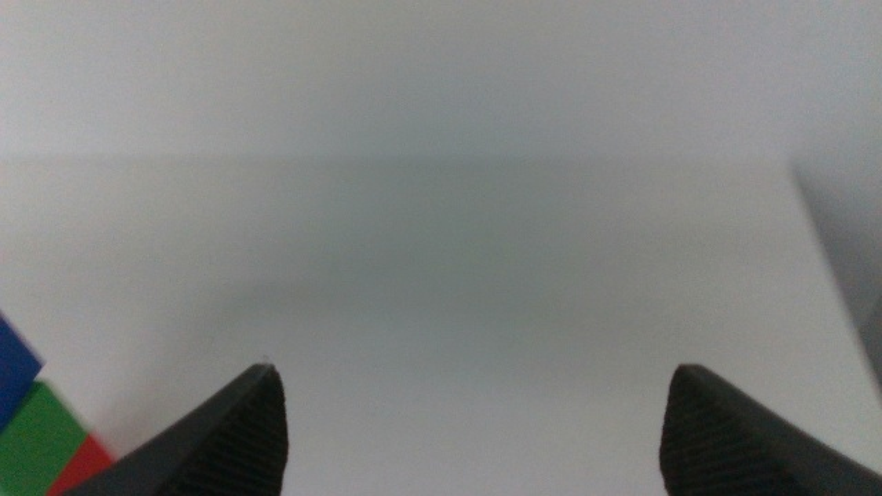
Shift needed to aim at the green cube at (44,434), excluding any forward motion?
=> That's 207 mm to the left and 128 mm down.
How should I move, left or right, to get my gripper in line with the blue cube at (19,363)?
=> I'm going with left.
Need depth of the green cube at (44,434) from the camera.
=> It's about 316 mm away.
